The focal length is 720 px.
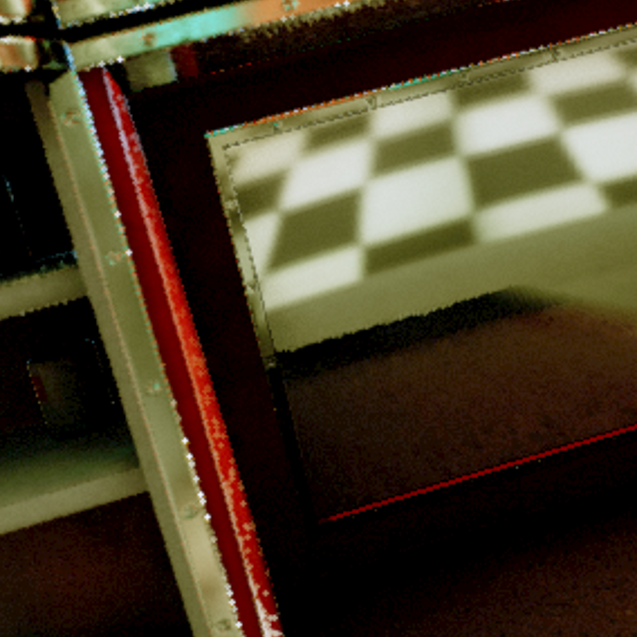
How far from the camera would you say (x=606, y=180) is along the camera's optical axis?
114 centimetres

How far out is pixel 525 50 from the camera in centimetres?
99

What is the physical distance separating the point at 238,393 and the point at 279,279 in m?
0.20

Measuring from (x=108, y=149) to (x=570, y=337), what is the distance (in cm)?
90

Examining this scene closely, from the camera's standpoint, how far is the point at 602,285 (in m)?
1.23

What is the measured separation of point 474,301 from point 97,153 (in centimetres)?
72

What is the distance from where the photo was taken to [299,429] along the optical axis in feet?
4.00

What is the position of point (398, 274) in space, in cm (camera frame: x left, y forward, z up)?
(-12, 112, 7)

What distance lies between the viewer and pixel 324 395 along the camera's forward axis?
1.20 m

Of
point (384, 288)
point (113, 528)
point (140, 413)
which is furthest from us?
point (384, 288)

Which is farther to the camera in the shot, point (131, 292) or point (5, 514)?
point (5, 514)

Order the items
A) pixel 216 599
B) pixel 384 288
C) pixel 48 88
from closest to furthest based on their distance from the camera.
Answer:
pixel 48 88 → pixel 216 599 → pixel 384 288

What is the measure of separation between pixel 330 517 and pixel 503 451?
338 millimetres

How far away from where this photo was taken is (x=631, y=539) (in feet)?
4.23

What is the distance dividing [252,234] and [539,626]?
733mm

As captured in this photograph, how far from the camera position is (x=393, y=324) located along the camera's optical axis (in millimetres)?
1165

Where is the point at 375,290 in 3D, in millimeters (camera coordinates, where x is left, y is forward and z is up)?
(-85, 1128, 46)

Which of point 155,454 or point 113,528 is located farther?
point 113,528

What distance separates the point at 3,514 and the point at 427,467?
0.80m

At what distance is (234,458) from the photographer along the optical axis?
1.18 metres

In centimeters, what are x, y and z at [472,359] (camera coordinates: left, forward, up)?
(-25, 124, -7)

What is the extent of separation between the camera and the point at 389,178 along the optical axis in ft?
3.43

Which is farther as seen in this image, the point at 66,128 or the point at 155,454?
the point at 155,454
